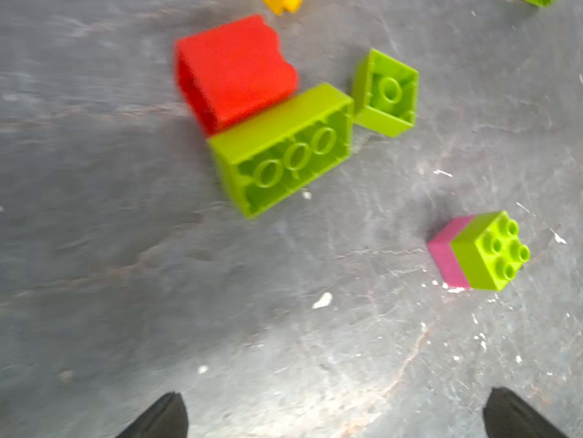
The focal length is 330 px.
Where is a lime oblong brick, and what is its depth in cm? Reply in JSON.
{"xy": [279, 149], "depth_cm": 14.4}
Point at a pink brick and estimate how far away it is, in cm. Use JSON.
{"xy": [441, 244], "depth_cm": 20.0}
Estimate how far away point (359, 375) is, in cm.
18.2
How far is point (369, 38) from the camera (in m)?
0.20
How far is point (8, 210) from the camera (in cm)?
12.2
